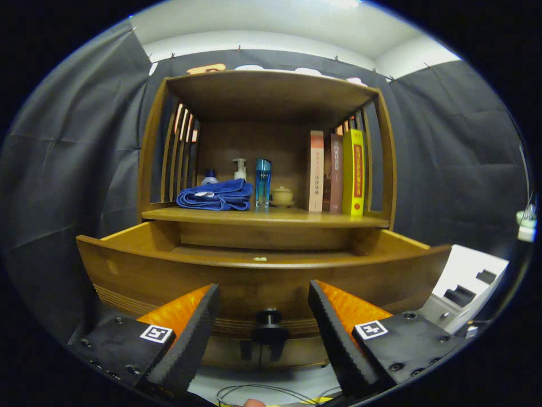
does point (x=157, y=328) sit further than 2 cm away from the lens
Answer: Yes.
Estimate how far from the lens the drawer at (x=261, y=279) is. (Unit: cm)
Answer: 15.5 cm.
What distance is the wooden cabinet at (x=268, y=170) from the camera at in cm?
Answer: 65.4 cm.
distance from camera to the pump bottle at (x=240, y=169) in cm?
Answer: 67.4 cm.
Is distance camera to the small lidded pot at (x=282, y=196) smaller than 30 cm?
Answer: No.
